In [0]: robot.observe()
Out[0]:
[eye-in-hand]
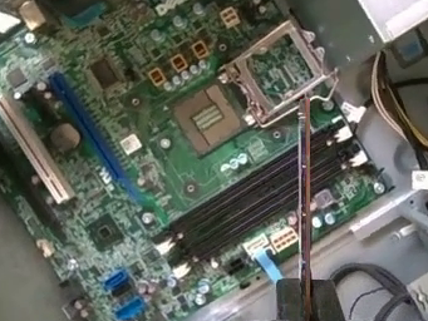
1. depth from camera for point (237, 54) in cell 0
Approximately 36.1 centimeters.
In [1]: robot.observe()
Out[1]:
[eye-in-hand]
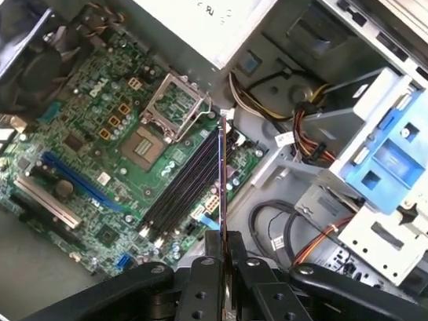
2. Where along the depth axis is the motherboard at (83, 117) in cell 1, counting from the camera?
Approximately 35.4 centimeters.
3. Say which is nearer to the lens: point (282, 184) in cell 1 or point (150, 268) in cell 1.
Point (150, 268) in cell 1.
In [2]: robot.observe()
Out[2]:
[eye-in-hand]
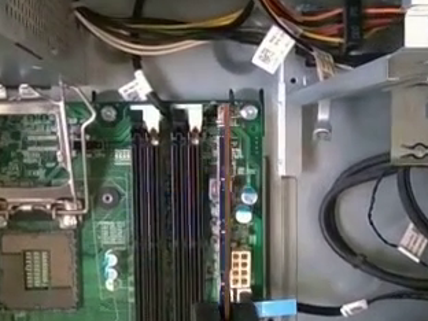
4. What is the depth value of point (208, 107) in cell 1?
Approximately 36.4 centimeters.
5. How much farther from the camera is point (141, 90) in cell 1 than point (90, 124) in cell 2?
8.1 centimeters.
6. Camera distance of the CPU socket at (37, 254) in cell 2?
Approximately 27.4 centimeters.
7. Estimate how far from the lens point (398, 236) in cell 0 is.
Approximately 36.9 centimeters.
